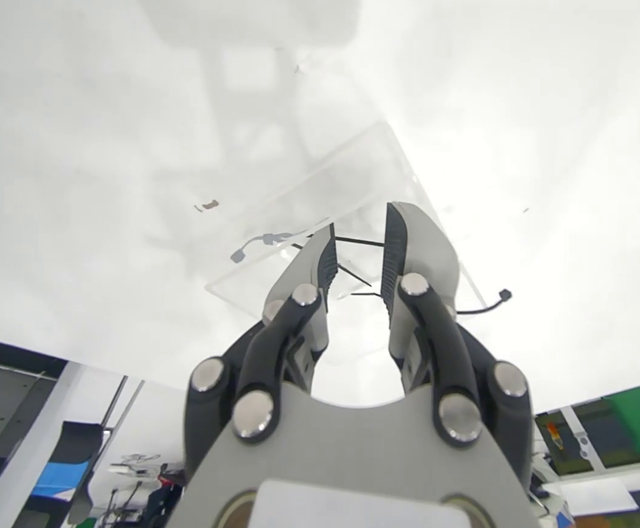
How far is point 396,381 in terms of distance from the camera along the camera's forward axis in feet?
0.987

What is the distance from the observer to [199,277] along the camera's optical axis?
0.583 ft

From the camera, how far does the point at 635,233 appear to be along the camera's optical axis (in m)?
0.145

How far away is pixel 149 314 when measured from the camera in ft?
0.670

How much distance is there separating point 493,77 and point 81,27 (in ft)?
0.476

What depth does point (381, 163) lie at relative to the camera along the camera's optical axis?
0.119 m

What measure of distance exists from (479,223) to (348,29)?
0.118m

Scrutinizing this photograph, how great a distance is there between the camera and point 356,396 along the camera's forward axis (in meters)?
0.320

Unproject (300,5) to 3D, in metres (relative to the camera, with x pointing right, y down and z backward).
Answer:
(-0.007, -0.085, -0.079)

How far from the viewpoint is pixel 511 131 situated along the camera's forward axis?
10.4cm

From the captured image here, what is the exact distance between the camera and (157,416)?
2.275 meters

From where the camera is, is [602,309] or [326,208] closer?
[326,208]

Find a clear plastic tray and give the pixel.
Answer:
(323,177)

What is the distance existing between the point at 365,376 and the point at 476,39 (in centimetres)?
28.0

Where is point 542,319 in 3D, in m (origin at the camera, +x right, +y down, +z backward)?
(0.191, 0.047, -0.216)

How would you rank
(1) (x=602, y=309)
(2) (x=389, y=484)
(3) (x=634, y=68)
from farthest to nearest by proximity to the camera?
(1) (x=602, y=309) → (3) (x=634, y=68) → (2) (x=389, y=484)

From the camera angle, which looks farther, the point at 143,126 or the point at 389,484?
the point at 143,126

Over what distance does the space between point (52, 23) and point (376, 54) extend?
0.346 feet
